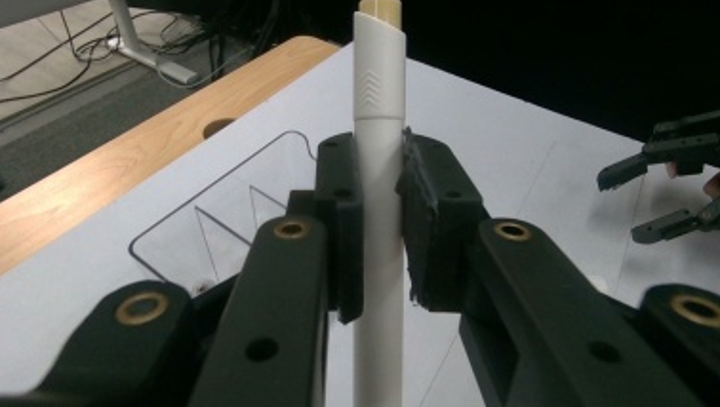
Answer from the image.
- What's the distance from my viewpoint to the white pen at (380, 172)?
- The white pen at (380, 172) lies at roughly 11.2 centimetres from the camera.
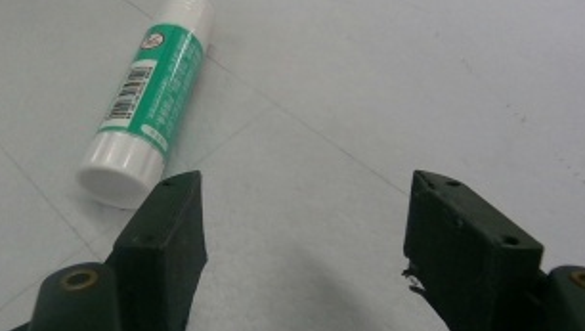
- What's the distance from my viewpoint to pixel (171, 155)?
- Pixel (171, 155) lies at roughly 15.6 centimetres from the camera.
